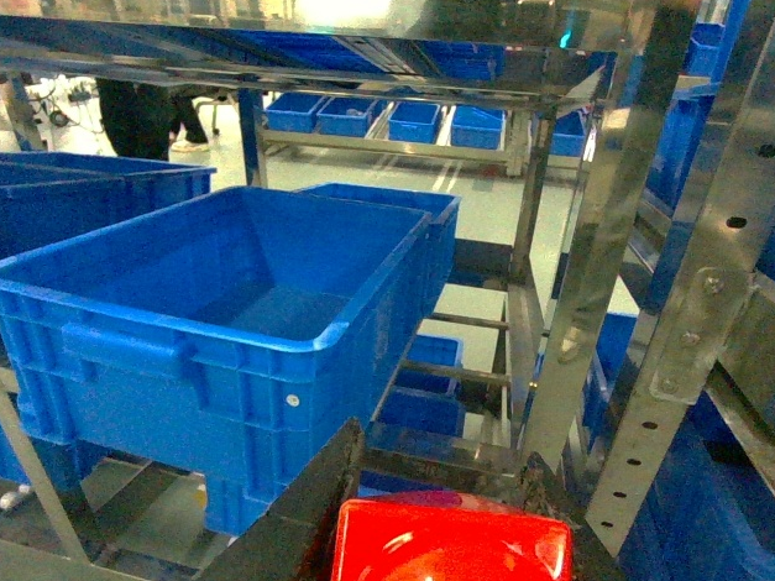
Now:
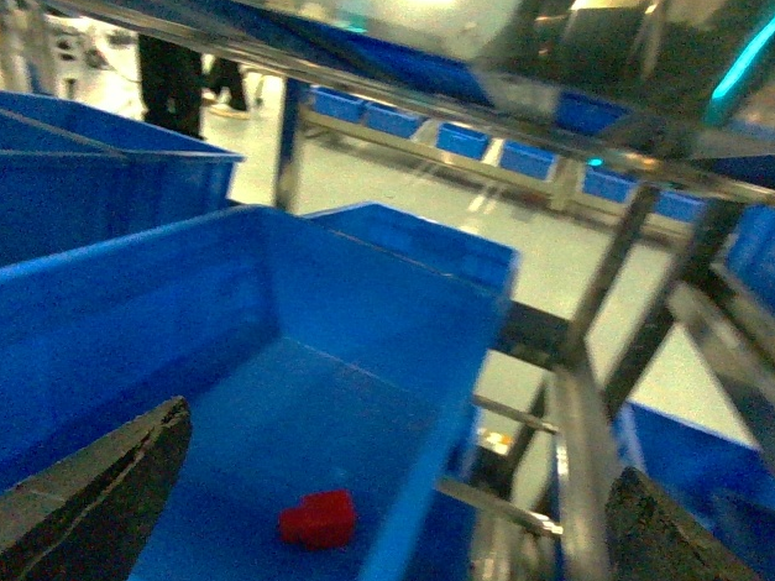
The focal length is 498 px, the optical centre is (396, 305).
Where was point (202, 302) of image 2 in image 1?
[210, 262]
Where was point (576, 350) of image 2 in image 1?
[523, 268]
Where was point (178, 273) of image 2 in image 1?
[190, 239]
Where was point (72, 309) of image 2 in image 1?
[127, 261]
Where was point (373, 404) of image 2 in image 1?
hidden
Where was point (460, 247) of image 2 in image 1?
[410, 204]
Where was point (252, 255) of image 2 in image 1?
[240, 225]
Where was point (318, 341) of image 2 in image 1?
[304, 283]
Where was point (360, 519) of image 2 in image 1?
hidden
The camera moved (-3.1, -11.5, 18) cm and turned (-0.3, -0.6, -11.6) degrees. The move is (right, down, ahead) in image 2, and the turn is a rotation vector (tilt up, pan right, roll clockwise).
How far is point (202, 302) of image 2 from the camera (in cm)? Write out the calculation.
In image 1: (210, 262)
Lens distortion: small
With the camera's turn undone = (210, 262) rotated by (0.3, 0.6, 11.6) degrees = (228, 224)
Parallax in y = 224 − 302 = -78 px
Pixels from centre = 224 − 305 = -81 px
Depth = (focal length × move down − pixels from centre × move ahead) ÷ parallax = (498 × (-11.5) − (-81) × 18) ÷ (-78) = (-5727 − (-1458)) ÷ (-78) = -4269 ÷ (-78) = 54.7 cm
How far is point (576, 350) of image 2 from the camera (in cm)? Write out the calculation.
In image 1: (523, 268)
Lens distortion: small
With the camera's turn undone = (523, 268) rotated by (0.3, 0.6, 11.6) degrees = (534, 292)
Parallax in y = 292 − 350 = -58 px
Pixels from centre = 292 − 305 = -13 px
Depth = (focal length × move down − pixels from centre × move ahead) ÷ parallax = (498 × (-11.5) − (-13) × 18) ÷ (-58) = (-5727 − (-234)) ÷ (-58) = -5493 ÷ (-58) = 94.7 cm
